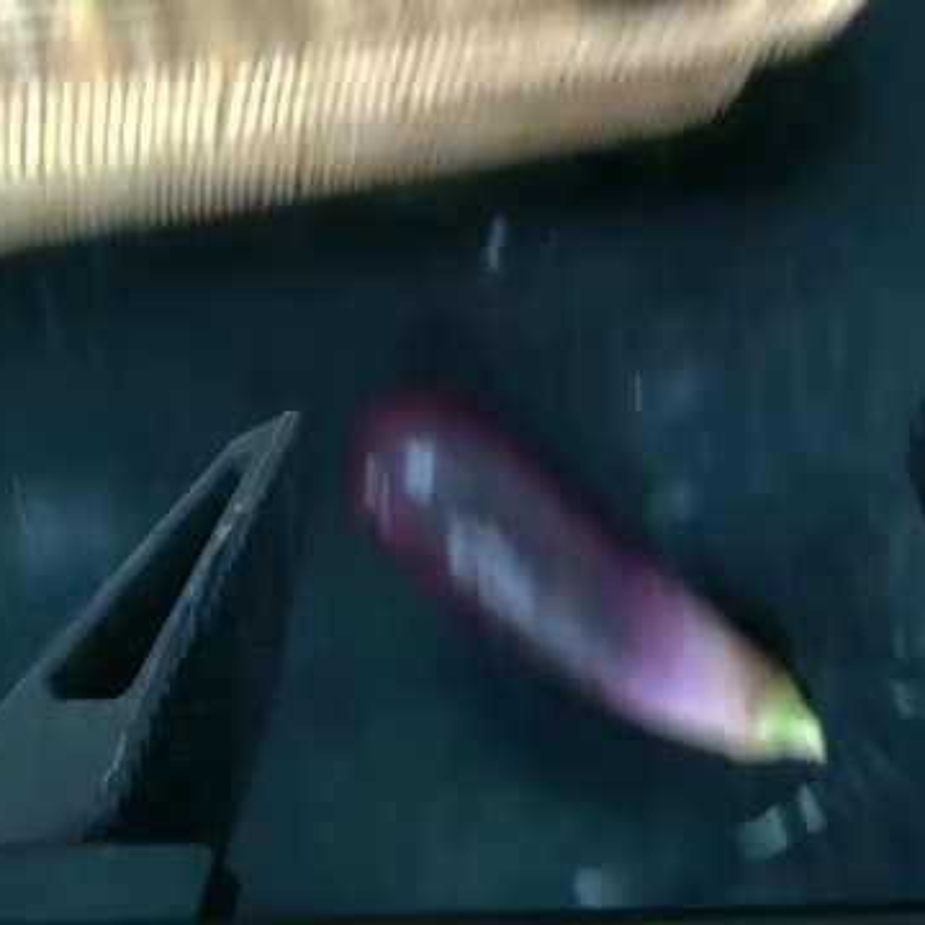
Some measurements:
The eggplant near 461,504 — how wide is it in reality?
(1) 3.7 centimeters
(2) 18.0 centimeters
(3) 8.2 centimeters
(1)
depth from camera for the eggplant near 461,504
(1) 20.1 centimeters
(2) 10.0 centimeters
(1)
